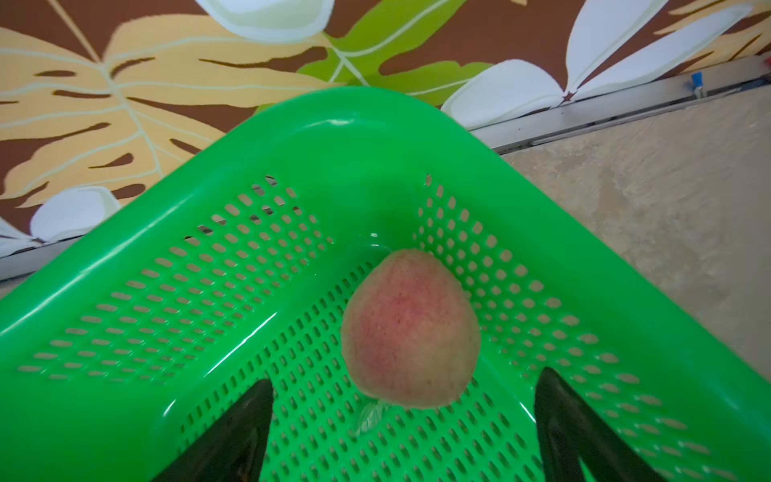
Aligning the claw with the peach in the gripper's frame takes one centimetre right and one centimetre up.
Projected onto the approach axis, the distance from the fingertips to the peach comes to two centimetres.
